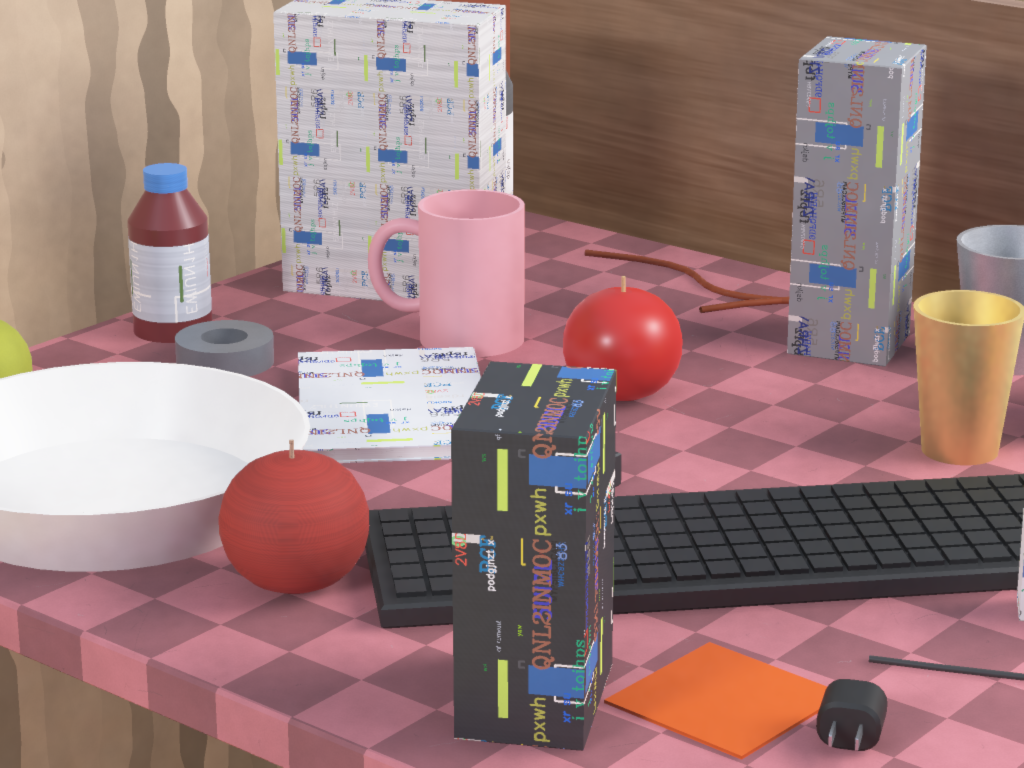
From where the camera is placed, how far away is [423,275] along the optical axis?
173.9 cm

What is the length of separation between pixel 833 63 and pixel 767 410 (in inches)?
9.15

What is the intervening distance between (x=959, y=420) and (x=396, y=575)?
0.386 meters

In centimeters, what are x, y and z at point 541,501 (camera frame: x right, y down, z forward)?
(1.4, 5.5, 118.0)

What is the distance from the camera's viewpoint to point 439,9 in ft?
5.905

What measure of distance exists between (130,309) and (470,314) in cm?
39.5

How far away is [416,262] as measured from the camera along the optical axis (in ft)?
6.004

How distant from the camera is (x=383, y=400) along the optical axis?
163.4 cm

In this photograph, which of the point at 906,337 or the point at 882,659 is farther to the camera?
the point at 906,337

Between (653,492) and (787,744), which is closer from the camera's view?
(787,744)

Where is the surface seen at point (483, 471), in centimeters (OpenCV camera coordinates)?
(-1.3, 4.1, 118.0)

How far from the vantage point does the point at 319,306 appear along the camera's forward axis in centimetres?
183.8

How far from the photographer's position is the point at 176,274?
1.749 meters

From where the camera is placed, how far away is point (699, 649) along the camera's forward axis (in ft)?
4.329

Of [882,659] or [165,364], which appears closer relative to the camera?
[882,659]

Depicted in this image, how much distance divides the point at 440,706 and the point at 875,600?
0.263 m

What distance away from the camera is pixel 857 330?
171.8cm
